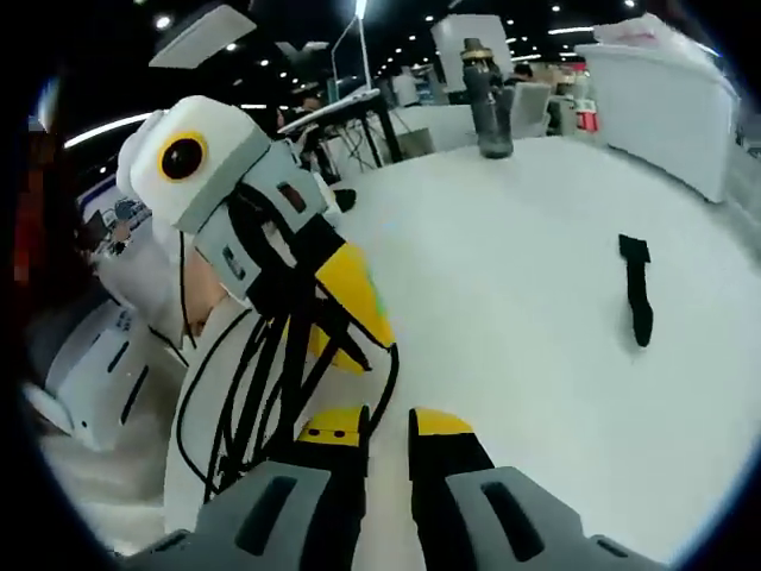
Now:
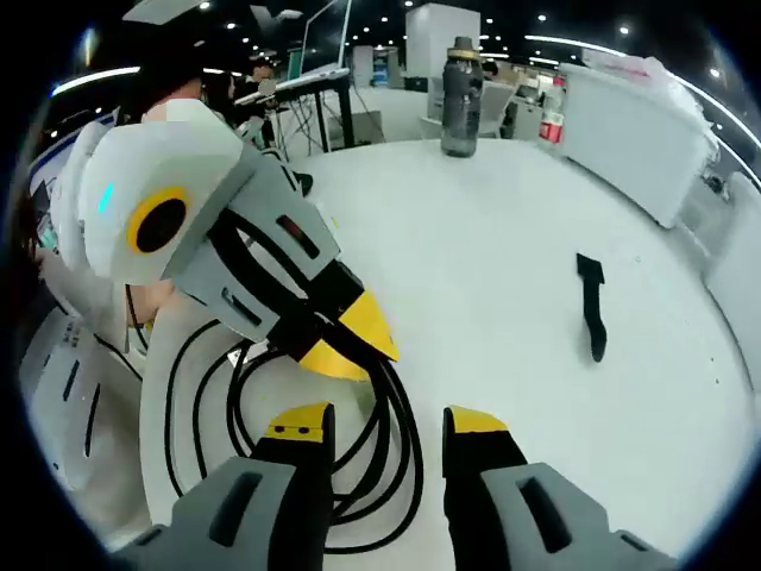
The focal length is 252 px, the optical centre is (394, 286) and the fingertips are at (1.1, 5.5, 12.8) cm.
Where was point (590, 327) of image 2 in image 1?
[634, 309]
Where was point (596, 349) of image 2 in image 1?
[641, 332]
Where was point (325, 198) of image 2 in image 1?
[367, 210]
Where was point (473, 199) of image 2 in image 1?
[509, 194]
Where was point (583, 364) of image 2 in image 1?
[626, 349]
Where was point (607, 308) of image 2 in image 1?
[654, 289]
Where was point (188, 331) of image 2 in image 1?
[228, 322]
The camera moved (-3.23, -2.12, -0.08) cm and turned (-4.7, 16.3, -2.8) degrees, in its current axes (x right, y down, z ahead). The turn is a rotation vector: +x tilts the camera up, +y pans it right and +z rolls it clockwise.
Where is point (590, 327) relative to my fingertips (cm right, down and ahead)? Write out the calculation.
Match in image 1: (634, 309)
Lens distortion: too large to triangulate
Estimated depth: about 15.6 cm
Right of the camera: about 15.8 cm
Down from the camera: about 3.4 cm
From the fingertips = (right, down, depth) - fingertips = (15.8, 3.4, 15.6) - (1.1, 5.5, 12.8) = (14.7, -2.1, 2.8) cm
Would the fingertips close on that exact spot? no
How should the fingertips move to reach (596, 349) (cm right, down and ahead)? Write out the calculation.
Match in image 1: (641, 332)
Lens distortion: too large to triangulate
Estimated depth: about 13.6 cm
Right of the camera: about 14.8 cm
Down from the camera: about 4.6 cm
From the fingertips = (right, down, depth) - fingertips = (14.8, 4.6, 13.6) - (1.1, 5.5, 12.8) = (13.7, -0.9, 0.8) cm
Would the fingertips close on that exact spot? no
